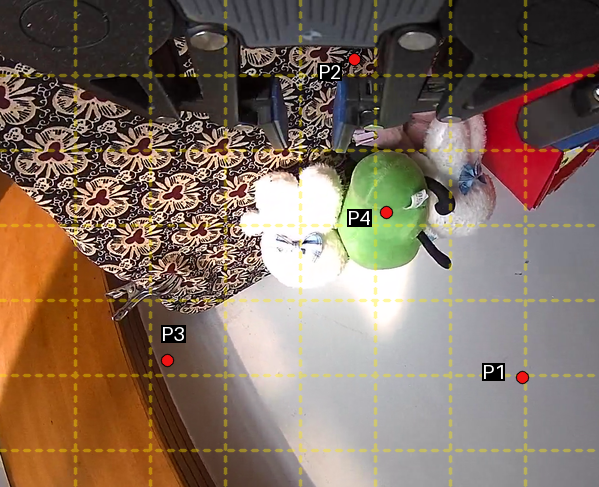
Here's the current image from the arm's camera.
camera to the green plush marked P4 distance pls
Approx. 254 mm.
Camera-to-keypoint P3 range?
Approx. 399 mm.
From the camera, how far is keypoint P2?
Approx. 227 mm.
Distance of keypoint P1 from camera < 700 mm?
Yes.
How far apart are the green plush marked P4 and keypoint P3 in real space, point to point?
Approx. 314 mm.
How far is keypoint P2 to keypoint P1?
Approx. 371 mm.
